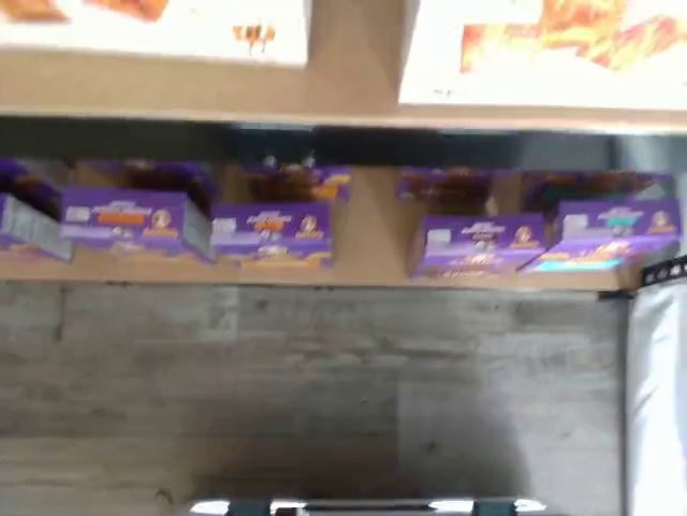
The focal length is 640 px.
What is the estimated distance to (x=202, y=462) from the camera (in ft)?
3.198

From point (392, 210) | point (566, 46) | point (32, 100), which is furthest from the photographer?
point (392, 210)

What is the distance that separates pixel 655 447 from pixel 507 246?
427 mm

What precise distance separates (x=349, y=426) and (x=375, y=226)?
1.001 feet

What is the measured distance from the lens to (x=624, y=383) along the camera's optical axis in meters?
0.992

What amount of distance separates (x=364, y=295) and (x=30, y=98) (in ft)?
2.455

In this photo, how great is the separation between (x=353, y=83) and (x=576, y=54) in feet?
0.319

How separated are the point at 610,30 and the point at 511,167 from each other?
0.126 m

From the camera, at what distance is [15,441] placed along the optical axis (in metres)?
0.977

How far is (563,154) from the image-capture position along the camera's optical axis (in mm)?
332

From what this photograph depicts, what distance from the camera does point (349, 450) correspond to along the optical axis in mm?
978

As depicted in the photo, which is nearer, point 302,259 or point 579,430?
point 302,259

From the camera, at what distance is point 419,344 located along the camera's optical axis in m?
1.002

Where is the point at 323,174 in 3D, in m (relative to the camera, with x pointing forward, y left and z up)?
(0.851, 0.038, 0.125)

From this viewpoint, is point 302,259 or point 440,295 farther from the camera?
point 440,295

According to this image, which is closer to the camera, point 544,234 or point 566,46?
point 566,46

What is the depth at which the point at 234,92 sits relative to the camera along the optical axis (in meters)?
0.293

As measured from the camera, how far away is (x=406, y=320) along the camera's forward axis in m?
1.007

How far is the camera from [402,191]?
36.34 inches

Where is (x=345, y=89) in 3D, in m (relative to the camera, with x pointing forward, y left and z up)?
(0.293, 0.003, 0.081)

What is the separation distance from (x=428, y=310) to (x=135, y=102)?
762mm

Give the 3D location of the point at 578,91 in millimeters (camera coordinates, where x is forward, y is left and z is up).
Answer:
(276, -95, 75)

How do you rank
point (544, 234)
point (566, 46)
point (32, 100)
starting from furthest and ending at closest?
point (544, 234) → point (32, 100) → point (566, 46)
